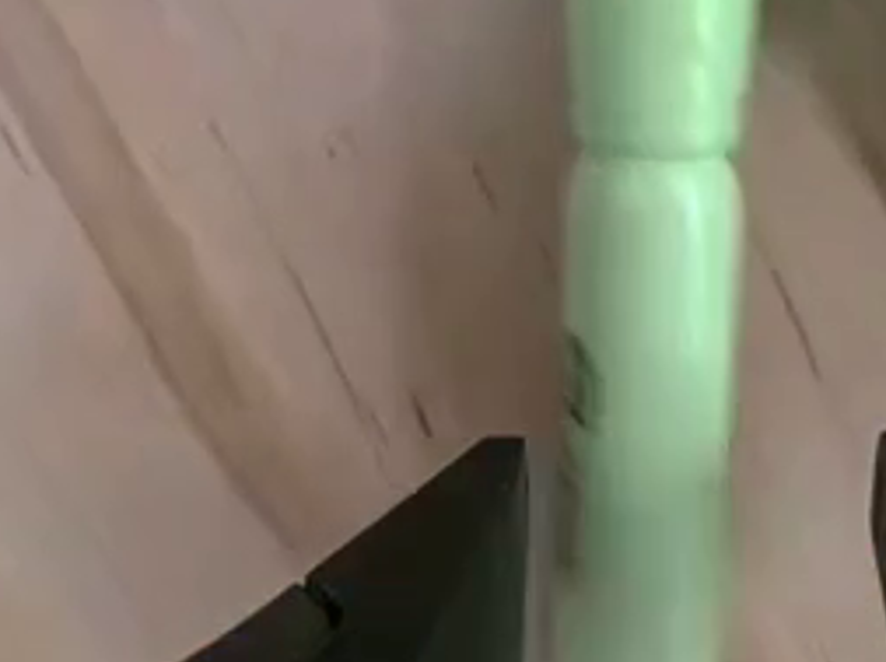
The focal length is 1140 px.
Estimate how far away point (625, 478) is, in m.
0.101
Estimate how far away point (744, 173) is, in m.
0.114
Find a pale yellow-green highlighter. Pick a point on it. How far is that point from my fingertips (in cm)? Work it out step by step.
Where the fingertips would meet: pixel (720, 481), depth: about 10.9 cm
Pale yellow-green highlighter: pixel (649, 180), depth: about 9.6 cm
Forward = object depth - fingertip depth = 9.6 - 10.9 = -1.3 cm
Right of the fingertips: about -0.7 cm
Down from the fingertips: about -2.8 cm
Distance = sqrt(forward^2 + right^2 + down^2) = sqrt((-1.3)^2 + (-0.7)^2 + (-2.8)^2) = 3.2 cm
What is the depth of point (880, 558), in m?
0.102
